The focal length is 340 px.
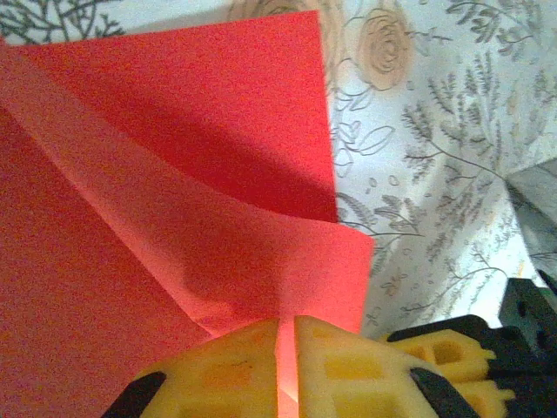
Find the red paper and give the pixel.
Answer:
(174, 174)

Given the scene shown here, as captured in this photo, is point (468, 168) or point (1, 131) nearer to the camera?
point (1, 131)

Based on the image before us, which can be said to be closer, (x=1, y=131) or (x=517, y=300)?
(x=1, y=131)

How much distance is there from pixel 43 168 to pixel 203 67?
0.040 metres

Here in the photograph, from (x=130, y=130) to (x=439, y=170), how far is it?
135 mm

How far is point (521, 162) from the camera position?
0.219 metres

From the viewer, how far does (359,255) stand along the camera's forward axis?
0.393ft

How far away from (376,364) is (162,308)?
51mm

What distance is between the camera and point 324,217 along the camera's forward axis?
11.4 centimetres

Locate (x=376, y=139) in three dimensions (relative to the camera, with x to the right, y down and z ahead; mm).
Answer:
(35, -26, 124)

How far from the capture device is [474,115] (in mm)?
167

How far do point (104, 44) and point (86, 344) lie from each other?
0.064 m

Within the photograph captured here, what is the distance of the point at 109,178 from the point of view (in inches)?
2.64

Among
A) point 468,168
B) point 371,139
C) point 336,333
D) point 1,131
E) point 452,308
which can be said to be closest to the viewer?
point 1,131

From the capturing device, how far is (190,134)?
0.261 ft

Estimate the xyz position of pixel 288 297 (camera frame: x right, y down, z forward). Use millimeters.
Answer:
(2, 26, 100)

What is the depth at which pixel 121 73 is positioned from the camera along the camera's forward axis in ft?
0.228

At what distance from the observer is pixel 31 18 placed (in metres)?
0.060
